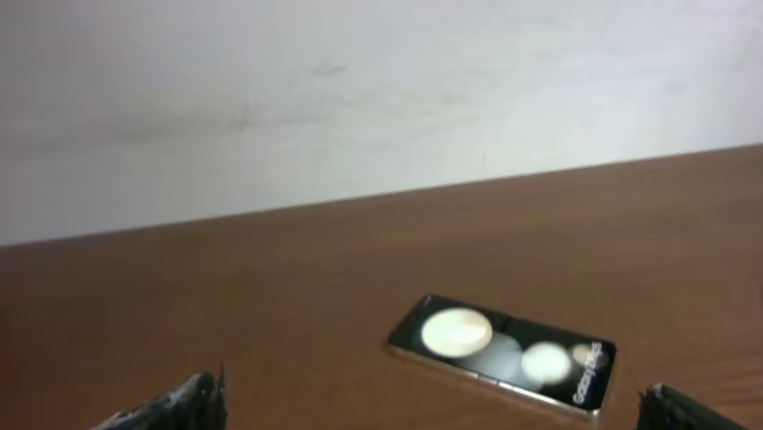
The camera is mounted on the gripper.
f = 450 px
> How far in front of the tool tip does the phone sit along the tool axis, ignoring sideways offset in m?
0.192 m
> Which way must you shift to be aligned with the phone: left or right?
right
